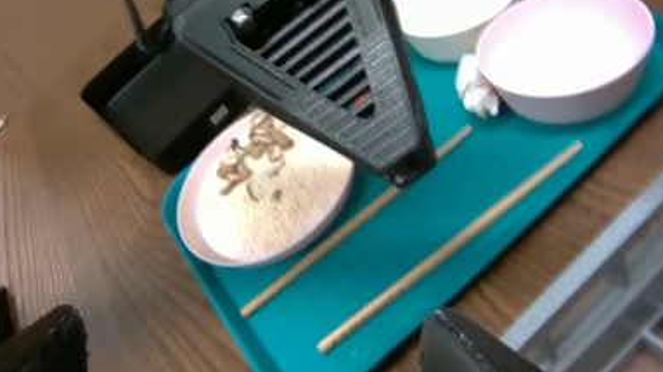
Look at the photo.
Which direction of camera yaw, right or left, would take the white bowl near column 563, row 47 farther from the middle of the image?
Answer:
Left.
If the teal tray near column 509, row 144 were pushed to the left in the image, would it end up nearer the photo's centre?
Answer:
Yes.
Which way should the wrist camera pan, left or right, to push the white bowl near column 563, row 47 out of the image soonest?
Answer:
Left.
